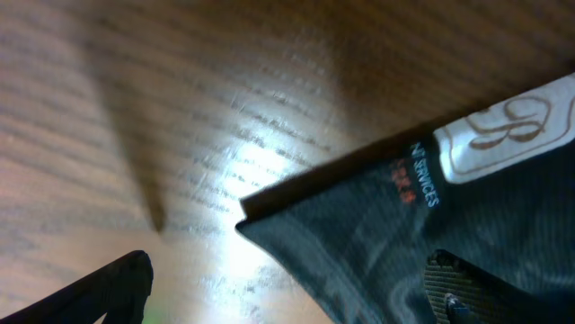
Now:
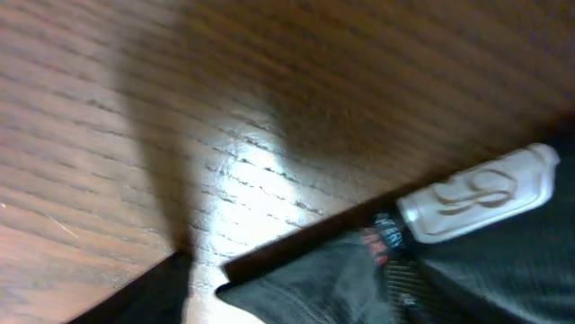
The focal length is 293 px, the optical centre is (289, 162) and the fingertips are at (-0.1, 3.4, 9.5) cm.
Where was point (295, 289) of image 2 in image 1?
[312, 228]
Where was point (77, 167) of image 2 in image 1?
[86, 98]
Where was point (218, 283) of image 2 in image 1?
[235, 220]
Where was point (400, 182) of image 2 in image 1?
[418, 118]
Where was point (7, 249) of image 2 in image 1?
[17, 188]
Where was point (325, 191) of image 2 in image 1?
[338, 126]
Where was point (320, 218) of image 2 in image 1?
[332, 156]
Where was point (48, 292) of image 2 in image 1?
[57, 236]
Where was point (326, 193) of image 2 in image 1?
[339, 129]
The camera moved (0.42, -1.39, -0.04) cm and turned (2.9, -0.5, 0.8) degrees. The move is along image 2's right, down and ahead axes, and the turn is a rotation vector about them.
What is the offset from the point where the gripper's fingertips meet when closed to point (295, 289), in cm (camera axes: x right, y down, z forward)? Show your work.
Match in image 1: (312, 228)
Lens distortion: small
Corrected for the turn = (312, 228) rotated by (-2.9, 0.5, -0.8) degrees = (316, 243)
Disparity in y = 243 − 289 = -46 px
Pixels from centre = 243 − 162 = 81 px
Depth = (focal length × move down − pixels from centre × move ahead) / disparity = (293 × (-1.39) − 81 × (-0.04)) / (-46) = (-407.27 − (-3.24)) / (-46) = -404.03 / (-46) = 8.8 cm
Right of the camera = (x − centre x) × depth / focal length = (295 − 289) × 8.8 / 293 = 0.2 cm
Down from the camera = (y − centre y) × depth / focal length = (289 − 162) × 8.8 / 293 = 3.8 cm
From the fingertips = (right, down, depth) − fingertips = (0.2, 3.8, 8.8) − (-0.1, 3.4, 9.5) = (0.3, 0.4, -0.7) cm
Between the fingers? yes
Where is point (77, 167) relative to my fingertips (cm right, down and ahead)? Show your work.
Match in image 1: (86, 98)
Lens distortion: small
Corrected for the turn = (86, 98) rotated by (-2.9, 0.5, -0.8) degrees = (91, 116)
Disparity in y = 116 − 167 = -51 px
Pixels from centre = 116 − 162 = -46 px
Depth = (focal length × move down − pixels from centre × move ahead) / disparity = (293 × (-1.39) − (-46) × (-0.04)) / (-51) = (-407.27 − 1.84) / (-51) = -409.11 / (-51) = 8.0 cm
Right of the camera = (x − centre x) × depth / focal length = (77 − 289) × 8.0 / 293 = -5.8 cm
Down from the camera = (y − centre y) × depth / focal length = (167 − 162) × 8.0 / 293 = 0.1 cm
From the fingertips = (right, down, depth) − fingertips = (-5.8, 0.1, 8.0) − (-0.1, 3.4, 9.5) = (-5.7, -3.3, -1.5) cm
Between the fingers? no
